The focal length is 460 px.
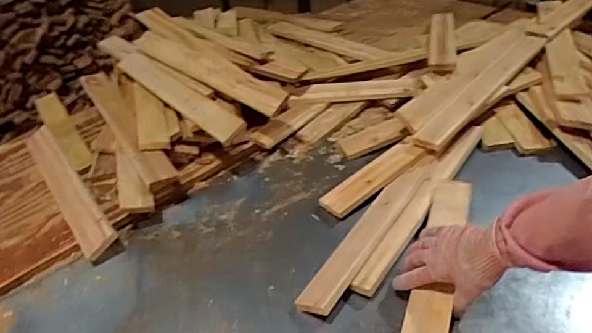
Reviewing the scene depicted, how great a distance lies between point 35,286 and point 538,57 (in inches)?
42.03

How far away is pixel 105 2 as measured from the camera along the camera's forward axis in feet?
6.830

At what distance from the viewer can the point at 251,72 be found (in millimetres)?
1072

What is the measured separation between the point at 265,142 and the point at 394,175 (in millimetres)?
296

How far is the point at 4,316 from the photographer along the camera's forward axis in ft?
2.351

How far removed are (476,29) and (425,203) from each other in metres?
0.699

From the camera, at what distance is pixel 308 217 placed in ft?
2.737

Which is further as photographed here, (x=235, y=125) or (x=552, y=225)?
(x=235, y=125)

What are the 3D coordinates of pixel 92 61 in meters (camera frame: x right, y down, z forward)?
(-0.939, -0.485, 2.108)

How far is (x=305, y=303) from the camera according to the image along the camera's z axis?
2.186 ft

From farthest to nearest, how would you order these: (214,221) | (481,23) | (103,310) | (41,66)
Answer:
(41,66) → (481,23) → (214,221) → (103,310)

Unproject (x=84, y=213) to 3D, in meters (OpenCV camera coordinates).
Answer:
(-0.387, 0.086, 0.836)

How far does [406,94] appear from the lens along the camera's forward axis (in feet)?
3.344

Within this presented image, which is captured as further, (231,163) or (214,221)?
(231,163)

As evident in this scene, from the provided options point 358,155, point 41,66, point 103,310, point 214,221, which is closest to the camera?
point 103,310

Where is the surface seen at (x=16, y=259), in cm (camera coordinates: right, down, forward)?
(-49.3, 16.5, 80.6)

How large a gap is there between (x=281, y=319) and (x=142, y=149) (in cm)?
44.2

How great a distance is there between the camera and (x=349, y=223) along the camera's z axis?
81.0 centimetres

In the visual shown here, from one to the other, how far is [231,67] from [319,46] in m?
0.349

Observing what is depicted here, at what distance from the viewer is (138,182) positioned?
831mm

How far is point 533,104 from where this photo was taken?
3.157ft

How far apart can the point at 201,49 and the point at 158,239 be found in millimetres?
522

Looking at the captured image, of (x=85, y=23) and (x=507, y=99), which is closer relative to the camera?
(x=507, y=99)
